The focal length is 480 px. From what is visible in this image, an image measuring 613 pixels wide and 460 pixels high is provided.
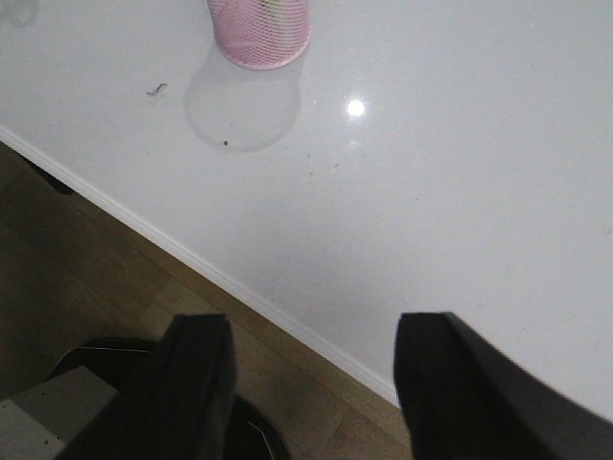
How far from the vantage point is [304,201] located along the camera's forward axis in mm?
358

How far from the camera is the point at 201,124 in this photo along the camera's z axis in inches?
14.92

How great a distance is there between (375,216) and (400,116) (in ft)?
0.286

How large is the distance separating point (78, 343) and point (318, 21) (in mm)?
987

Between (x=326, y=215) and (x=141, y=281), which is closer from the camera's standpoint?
(x=326, y=215)

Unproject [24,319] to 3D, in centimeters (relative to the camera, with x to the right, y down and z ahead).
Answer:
(-66.0, 20.8, 113.8)

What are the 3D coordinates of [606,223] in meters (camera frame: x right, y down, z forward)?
(0.216, -0.005, 0.352)

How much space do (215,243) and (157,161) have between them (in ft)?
0.268

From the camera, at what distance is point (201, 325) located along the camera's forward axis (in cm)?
10.5

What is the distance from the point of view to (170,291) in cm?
115.6

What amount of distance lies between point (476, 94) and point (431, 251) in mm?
138

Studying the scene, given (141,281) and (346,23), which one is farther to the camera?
(141,281)

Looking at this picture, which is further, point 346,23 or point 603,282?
point 346,23

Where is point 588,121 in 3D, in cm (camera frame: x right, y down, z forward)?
(21.9, -8.5, 37.8)

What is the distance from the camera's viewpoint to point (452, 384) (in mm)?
89

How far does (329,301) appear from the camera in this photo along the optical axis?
1.099 ft

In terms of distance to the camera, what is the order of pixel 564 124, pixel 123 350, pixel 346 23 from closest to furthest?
pixel 564 124
pixel 346 23
pixel 123 350

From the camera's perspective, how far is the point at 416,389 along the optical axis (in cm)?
9.6

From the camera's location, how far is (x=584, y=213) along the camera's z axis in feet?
1.164

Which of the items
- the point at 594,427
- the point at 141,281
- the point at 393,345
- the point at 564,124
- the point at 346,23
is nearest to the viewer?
the point at 594,427

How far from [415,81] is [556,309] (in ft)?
0.657

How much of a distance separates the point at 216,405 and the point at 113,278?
3.831 feet

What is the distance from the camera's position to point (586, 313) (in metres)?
0.332
